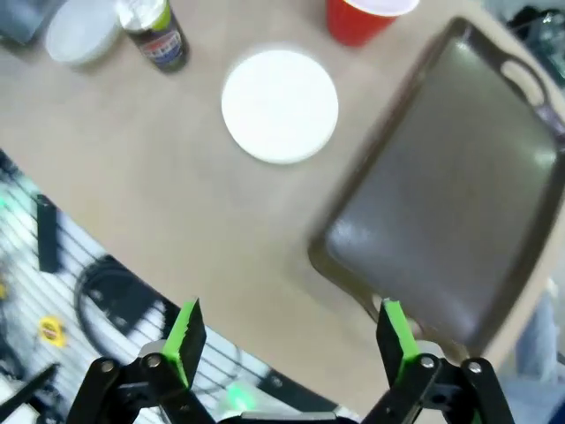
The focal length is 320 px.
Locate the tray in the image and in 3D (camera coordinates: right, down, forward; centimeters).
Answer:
(458, 195), at (21.3, -2.9, 35.8)

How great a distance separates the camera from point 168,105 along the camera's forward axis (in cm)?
34.2

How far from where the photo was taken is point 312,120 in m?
0.307

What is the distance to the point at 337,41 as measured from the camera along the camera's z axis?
0.344m

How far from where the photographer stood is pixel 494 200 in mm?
360

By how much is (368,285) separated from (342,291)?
3.1cm

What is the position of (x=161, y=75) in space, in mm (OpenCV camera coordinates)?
(-152, -173, 339)

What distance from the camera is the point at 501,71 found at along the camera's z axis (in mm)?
352

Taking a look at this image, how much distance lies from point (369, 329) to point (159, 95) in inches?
14.87

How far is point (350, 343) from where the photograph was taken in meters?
0.365

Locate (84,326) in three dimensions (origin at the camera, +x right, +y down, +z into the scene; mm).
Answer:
(-381, 201, 495)

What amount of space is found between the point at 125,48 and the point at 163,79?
78 mm

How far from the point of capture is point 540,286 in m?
0.368

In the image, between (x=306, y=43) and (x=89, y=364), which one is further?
(x=89, y=364)

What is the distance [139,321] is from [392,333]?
0.500 m

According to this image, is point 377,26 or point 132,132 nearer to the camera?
point 377,26

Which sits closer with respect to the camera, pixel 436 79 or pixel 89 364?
pixel 436 79

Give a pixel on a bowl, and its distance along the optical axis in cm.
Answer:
[280, 106], 30.4 cm

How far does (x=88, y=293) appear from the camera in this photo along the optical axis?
0.489 m
